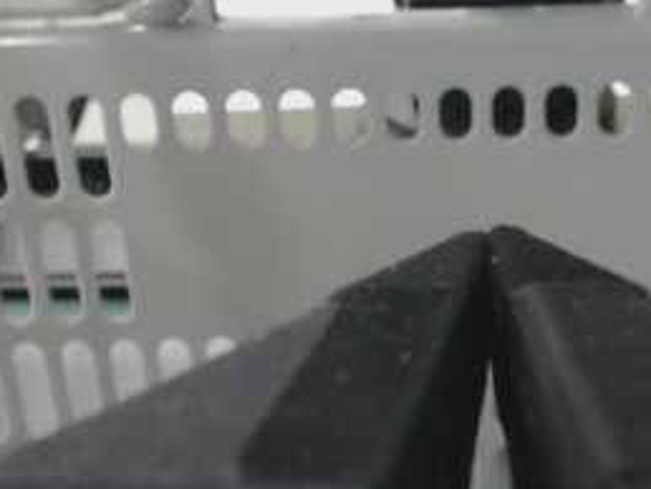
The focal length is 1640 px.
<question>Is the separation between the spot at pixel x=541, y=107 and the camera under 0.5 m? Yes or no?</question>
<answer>Yes</answer>
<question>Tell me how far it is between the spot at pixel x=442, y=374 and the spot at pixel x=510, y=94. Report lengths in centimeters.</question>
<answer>28.8 cm</answer>
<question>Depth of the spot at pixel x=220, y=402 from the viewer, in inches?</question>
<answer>4.0 in</answer>
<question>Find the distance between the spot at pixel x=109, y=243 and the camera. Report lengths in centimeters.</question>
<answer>43.1 cm</answer>
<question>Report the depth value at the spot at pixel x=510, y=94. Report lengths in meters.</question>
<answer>0.401 m</answer>
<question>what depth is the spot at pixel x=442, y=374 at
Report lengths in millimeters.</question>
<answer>119 mm</answer>
